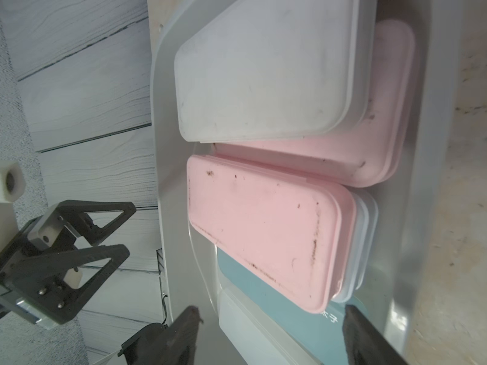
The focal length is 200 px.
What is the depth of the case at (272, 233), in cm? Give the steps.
True size ≈ 9.1 cm
Edges: (261, 279), (287, 171)
Size in the image = sqrt((287 - 261)^2 + (279 - 171)^2) = 111 px
Depth = focal length * true size / size in the image = 200 * 9.1 / 111 = 16.4 cm
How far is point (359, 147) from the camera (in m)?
0.134
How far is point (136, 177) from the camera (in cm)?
56.0
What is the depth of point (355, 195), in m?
0.149
